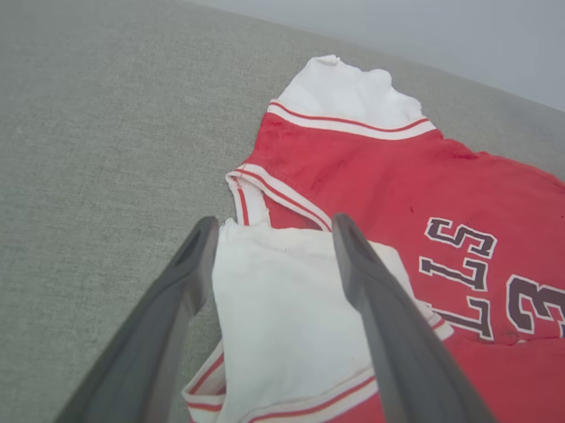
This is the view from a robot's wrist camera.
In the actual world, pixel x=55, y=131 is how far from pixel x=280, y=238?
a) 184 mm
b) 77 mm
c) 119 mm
a) 184 mm
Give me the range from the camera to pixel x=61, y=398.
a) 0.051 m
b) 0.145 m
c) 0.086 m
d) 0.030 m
b) 0.145 m
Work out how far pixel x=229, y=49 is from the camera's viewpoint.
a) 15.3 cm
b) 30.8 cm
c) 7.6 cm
b) 30.8 cm
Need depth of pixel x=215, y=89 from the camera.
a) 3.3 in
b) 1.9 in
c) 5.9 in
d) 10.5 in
d) 10.5 in
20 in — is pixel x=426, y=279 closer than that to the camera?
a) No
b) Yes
b) Yes
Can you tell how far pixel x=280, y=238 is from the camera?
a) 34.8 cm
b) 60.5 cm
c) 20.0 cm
c) 20.0 cm
